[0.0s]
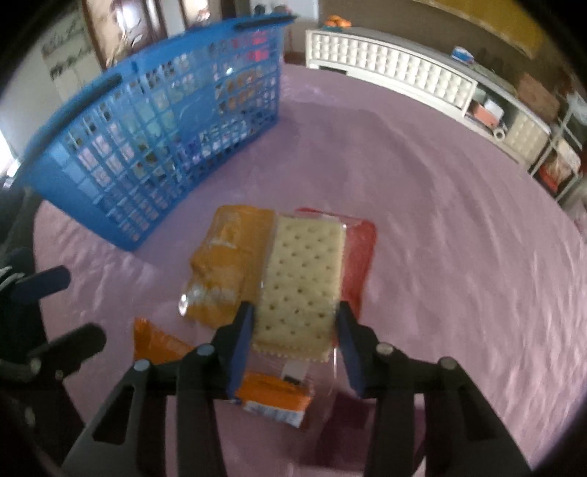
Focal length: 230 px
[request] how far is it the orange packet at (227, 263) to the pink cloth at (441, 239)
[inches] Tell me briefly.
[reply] Somewhere around 6.4 inches.
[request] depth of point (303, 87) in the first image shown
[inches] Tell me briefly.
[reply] Somewhere near 10.7 inches.
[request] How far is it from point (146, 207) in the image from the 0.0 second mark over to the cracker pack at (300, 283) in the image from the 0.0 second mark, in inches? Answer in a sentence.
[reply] They're about 5.4 inches apart.
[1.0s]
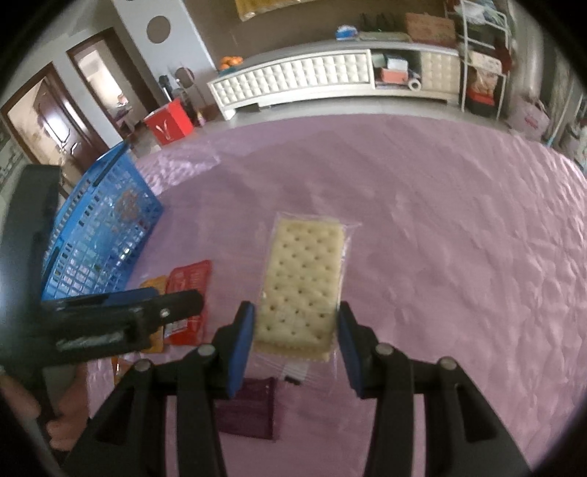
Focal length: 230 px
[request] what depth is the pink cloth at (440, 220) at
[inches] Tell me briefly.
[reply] About 7.1 inches from the camera.
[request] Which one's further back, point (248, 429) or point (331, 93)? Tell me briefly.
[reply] Point (331, 93), by depth.
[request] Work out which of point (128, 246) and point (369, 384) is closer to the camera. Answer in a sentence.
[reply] Point (369, 384) is nearer the lens.
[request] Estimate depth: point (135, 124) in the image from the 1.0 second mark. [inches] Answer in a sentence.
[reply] I'd estimate 115.5 inches.
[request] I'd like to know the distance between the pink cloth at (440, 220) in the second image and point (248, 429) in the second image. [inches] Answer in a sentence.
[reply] They're about 9.7 inches apart.
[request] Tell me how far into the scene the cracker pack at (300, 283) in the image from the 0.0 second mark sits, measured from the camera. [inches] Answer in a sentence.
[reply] The cracker pack at (300, 283) in the image from the 0.0 second mark sits about 4.5 inches away.
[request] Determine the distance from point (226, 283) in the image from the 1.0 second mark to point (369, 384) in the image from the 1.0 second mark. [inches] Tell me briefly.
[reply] approx 6.8 inches
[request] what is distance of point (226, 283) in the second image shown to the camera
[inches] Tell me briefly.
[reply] Close to 8.2 inches.
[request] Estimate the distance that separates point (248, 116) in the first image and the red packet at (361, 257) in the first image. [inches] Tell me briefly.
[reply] Looks like 6.5 inches.
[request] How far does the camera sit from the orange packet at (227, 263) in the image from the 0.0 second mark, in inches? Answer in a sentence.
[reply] I'd estimate 5.7 inches.
